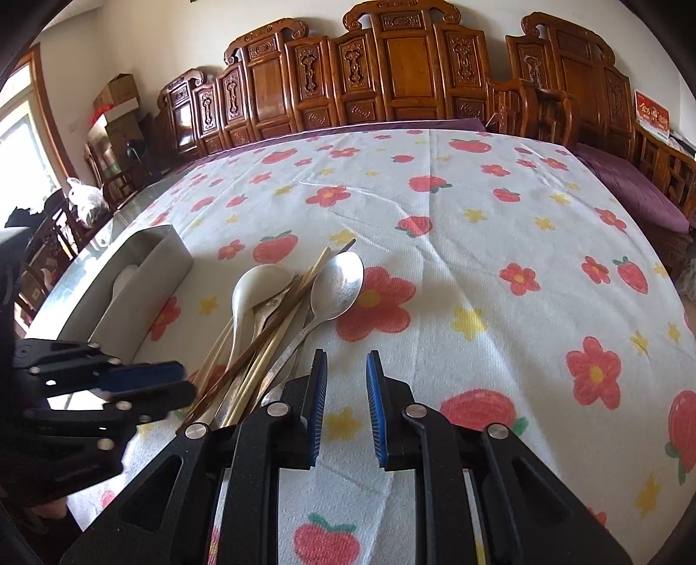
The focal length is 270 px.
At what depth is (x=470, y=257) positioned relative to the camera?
20.6cm

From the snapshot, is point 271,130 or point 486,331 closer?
point 486,331

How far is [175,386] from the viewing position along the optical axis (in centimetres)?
12.2

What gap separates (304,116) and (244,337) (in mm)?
1270

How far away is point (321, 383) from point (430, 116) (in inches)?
46.92

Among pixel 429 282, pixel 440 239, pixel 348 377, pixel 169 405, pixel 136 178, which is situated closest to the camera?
pixel 169 405

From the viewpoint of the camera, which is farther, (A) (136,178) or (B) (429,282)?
(A) (136,178)

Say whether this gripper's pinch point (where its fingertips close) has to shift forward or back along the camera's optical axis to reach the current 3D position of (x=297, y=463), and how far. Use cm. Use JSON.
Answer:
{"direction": "back", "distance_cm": 6.3}

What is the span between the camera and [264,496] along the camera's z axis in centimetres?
4.7

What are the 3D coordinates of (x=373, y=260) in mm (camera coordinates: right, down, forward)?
(22, -28, 223)

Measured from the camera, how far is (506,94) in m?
0.529

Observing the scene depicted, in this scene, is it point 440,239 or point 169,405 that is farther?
point 440,239

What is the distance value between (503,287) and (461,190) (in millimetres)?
157

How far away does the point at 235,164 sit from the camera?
553 mm

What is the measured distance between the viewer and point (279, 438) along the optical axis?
71 mm

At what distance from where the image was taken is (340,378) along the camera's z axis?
15.8cm

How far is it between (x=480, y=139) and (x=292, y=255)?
436 millimetres

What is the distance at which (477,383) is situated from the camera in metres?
0.137

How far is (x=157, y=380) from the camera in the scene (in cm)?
12.6

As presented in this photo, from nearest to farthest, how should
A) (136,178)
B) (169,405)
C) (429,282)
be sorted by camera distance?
(169,405) < (429,282) < (136,178)

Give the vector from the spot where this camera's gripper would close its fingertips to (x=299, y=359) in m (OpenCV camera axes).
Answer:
(-0.033, 0.007, 0.044)

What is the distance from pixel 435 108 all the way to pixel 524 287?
108.2 cm

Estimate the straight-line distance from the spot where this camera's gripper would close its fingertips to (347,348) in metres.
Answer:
0.043

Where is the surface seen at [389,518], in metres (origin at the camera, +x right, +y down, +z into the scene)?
(0.021, 0.112, 0.097)

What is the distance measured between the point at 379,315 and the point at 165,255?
0.228 meters

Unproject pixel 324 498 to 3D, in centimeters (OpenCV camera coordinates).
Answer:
(-1.2, 10.8, 11.0)

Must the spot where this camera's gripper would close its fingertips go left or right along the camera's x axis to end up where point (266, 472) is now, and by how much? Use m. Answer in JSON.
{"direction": "left", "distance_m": 0.021}
